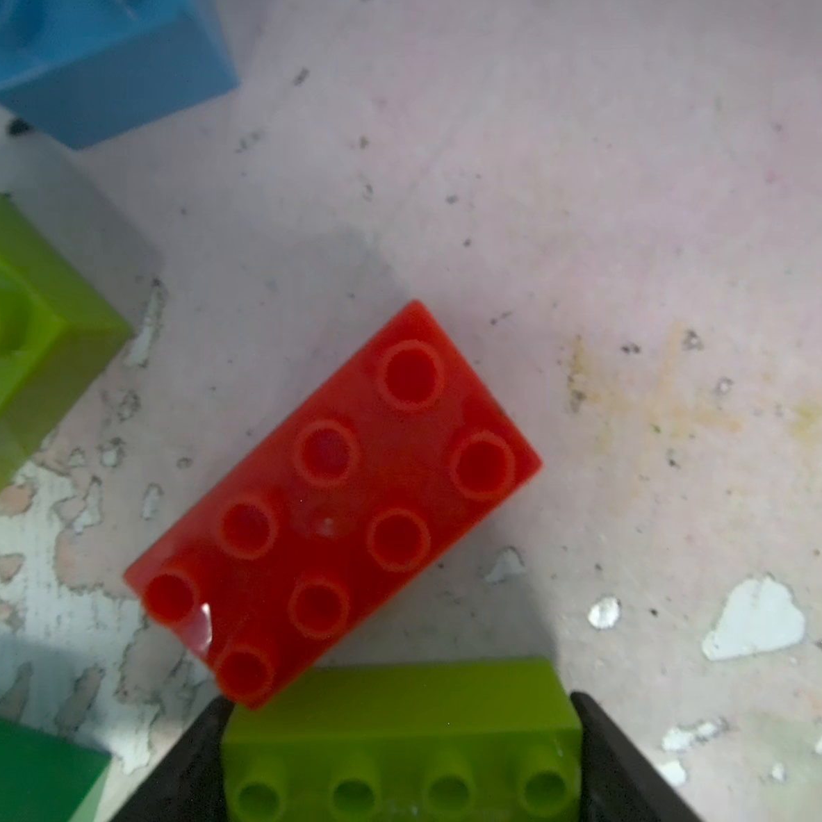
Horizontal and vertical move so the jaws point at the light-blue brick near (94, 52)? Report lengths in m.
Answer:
left 0.041 / up 0.102
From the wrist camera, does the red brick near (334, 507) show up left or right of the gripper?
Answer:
left
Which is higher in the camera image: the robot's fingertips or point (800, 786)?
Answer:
the robot's fingertips
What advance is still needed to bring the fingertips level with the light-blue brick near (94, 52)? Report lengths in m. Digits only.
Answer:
0.014
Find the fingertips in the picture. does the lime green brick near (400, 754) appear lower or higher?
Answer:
lower
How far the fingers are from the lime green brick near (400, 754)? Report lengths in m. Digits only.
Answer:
0.018
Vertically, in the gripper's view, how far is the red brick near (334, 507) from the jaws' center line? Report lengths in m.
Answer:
up 0.047
